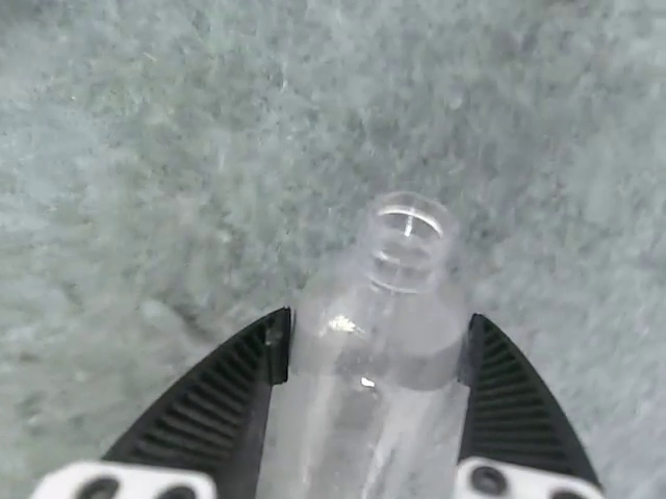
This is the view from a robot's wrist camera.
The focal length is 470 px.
In this photo, of the point at (x=501, y=427) and the grey carpet near (x=156, y=125), the one closer to the camera is the point at (x=501, y=427).
In this photo, of the point at (x=608, y=316) and the point at (x=128, y=187), the one closer to the camera is the point at (x=128, y=187).
The depth at the point at (x=461, y=224) is 166 mm.
The distance from the camera to the point at (x=512, y=138) is 161 mm.
The camera sees the point at (x=477, y=248) at a depth of 169 mm.
